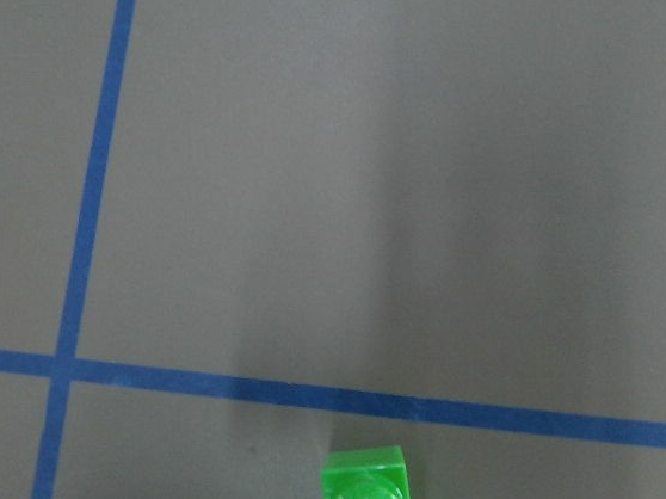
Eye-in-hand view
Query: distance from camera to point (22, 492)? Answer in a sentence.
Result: Relative to the camera, point (22, 492) sits at a depth of 243 mm.
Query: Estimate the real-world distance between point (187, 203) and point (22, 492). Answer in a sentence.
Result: The vector from point (187, 203) to point (22, 492) has a length of 150 mm.
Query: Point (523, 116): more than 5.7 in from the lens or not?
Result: Yes.
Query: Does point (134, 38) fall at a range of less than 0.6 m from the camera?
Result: Yes.
